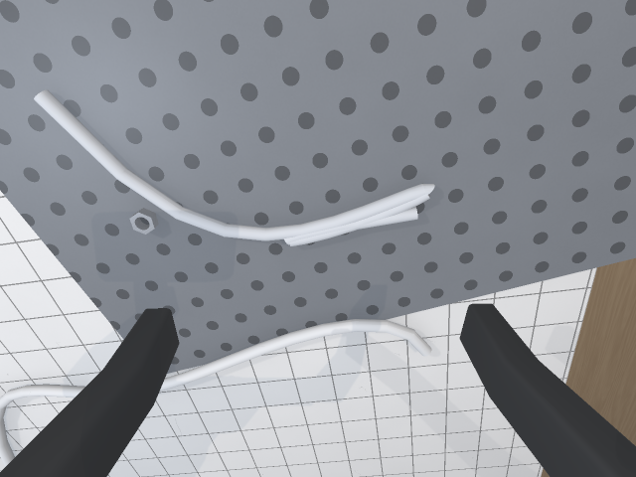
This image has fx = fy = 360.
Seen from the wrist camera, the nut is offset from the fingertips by 7.9 centimetres to the left.
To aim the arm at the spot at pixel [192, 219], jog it 5.4 centimetres to the left and 1.2 centimetres up.
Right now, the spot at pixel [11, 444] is 28.2 centimetres from the gripper tips.
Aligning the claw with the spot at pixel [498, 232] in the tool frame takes 8.4 centimetres to the right and 0.3 centimetres up.
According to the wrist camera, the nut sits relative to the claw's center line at 0.8 centimetres up.
